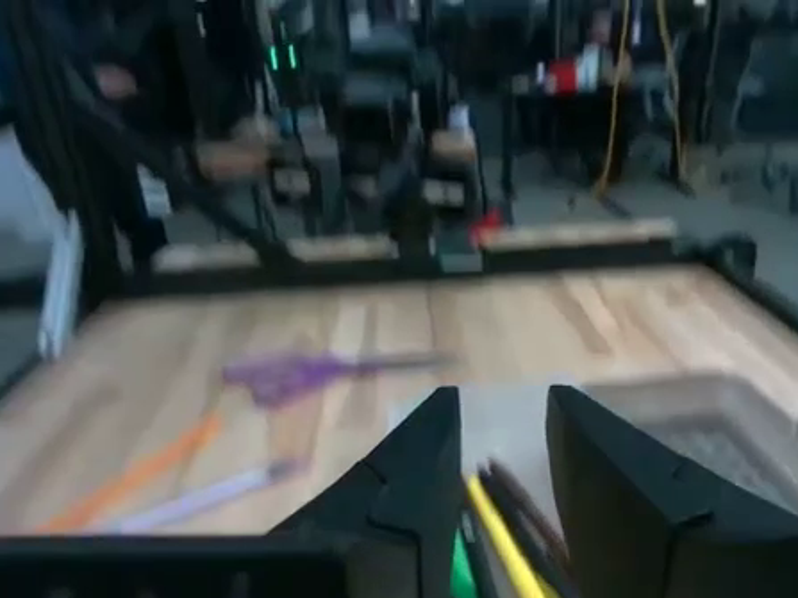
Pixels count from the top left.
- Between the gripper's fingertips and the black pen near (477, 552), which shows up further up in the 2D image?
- The gripper's fingertips are further up in the 2D image.
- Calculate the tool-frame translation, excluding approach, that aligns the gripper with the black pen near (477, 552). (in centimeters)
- Move the gripper 0.4 centimeters left and 17.9 centimeters down.
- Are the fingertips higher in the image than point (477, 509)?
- Yes.
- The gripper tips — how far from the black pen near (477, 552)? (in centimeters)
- Close to 24.1 centimeters.
